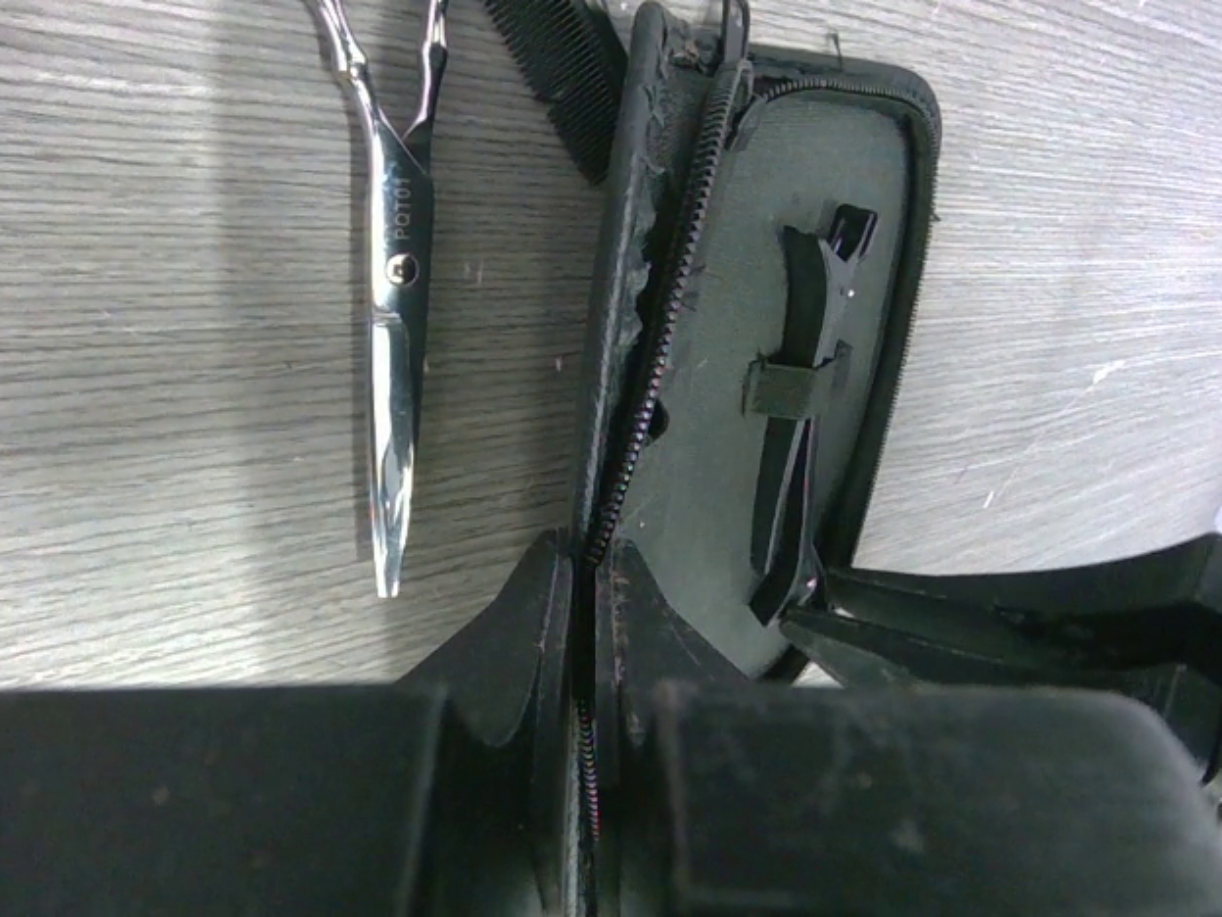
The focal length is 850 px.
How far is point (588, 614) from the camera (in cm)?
12.9
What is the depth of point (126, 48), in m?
0.129
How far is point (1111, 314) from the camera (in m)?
0.369
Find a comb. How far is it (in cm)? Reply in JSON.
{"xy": [557, 65], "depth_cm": 17.0}
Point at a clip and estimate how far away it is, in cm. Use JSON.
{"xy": [784, 486], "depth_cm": 24.5}
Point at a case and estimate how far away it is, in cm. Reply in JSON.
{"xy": [860, 232], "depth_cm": 22.7}
